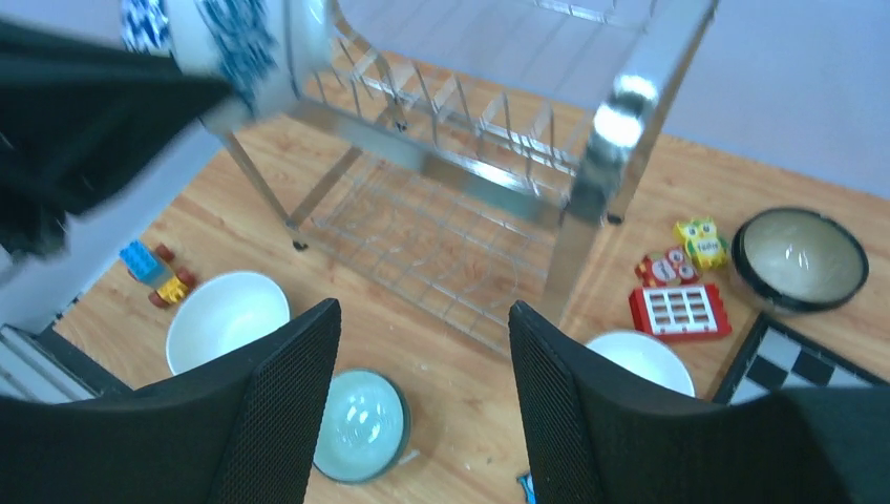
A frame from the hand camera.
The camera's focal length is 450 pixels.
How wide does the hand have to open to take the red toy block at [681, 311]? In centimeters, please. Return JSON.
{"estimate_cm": 6.5}

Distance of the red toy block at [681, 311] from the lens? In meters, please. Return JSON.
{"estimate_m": 0.532}

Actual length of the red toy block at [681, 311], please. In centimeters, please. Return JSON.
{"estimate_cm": 10.3}

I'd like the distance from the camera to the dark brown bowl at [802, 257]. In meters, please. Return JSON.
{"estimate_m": 0.522}

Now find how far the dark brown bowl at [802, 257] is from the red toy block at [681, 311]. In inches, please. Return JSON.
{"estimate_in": 6.0}

